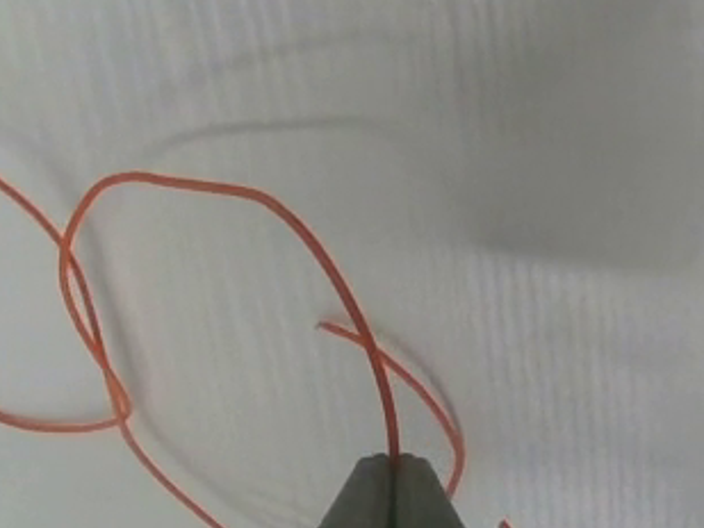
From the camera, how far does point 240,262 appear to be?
0.210m

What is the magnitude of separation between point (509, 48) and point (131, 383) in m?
0.126

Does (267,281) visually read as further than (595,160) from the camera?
Yes

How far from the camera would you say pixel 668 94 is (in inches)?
6.78

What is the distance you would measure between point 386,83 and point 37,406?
0.431 ft

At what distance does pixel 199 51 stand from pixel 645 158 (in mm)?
95

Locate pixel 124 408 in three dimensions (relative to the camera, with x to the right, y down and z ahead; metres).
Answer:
(-0.060, 0.038, 0.234)

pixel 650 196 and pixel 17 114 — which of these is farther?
pixel 17 114

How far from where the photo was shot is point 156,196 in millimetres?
210

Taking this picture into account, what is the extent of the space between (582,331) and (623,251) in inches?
0.79

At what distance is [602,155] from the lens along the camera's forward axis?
17.9 cm

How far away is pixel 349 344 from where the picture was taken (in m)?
0.209

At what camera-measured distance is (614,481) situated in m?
0.203

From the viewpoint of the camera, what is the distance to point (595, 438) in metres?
0.200

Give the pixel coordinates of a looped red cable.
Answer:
[110, 381]

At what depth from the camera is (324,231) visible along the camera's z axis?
0.661 feet

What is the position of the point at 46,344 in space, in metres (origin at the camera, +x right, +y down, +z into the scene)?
(-0.079, 0.021, 0.234)
